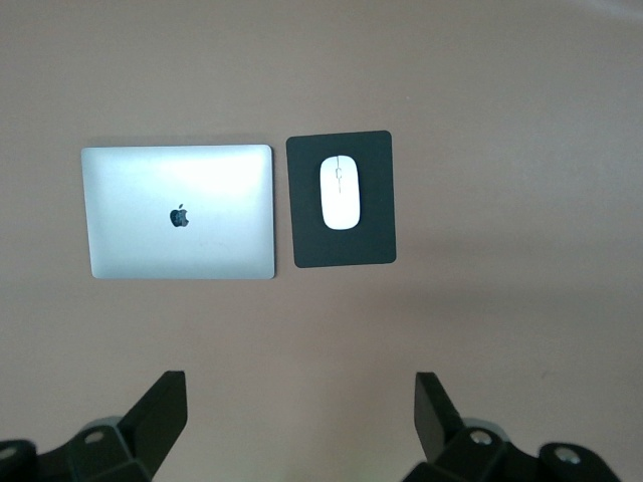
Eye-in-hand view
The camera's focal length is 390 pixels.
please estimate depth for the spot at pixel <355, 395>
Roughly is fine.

66 centimeters.

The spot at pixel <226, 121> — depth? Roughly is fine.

61 centimeters.

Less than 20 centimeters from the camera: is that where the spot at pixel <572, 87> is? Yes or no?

No.

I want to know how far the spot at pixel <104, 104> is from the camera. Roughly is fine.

61 centimeters.

